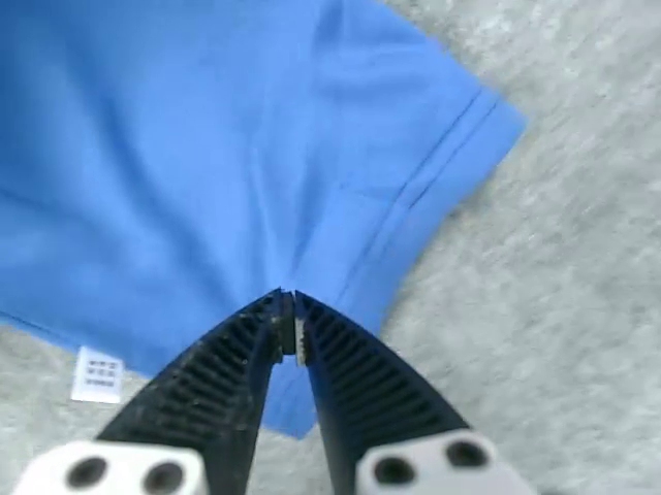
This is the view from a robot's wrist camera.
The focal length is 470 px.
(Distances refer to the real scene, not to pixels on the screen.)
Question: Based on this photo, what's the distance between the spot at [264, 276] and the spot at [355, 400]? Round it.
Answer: Straight line: 10 cm.

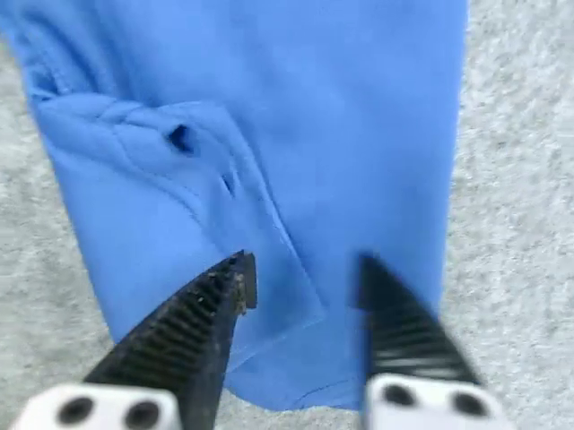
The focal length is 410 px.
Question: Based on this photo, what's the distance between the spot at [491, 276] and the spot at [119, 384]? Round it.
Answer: Straight line: 18 cm.

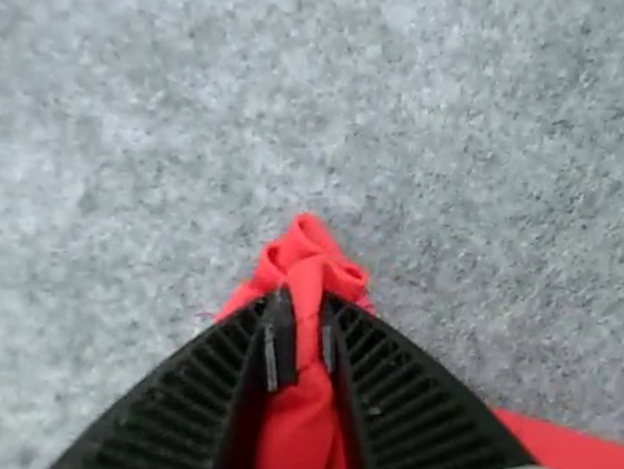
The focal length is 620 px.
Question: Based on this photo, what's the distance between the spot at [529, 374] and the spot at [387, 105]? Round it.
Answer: Straight line: 7 cm.

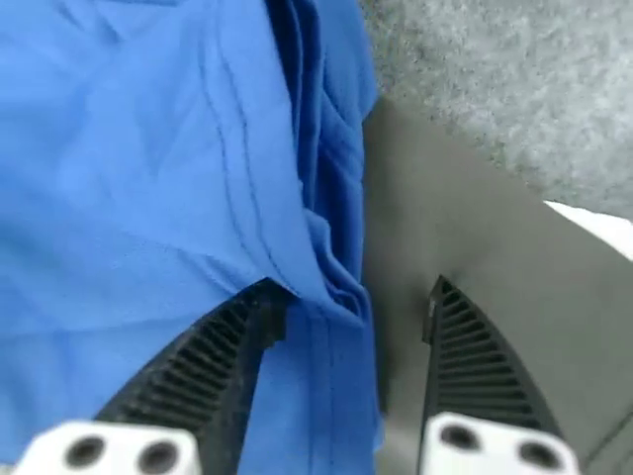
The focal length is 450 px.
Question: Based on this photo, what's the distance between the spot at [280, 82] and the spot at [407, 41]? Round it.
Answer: Straight line: 6 cm.

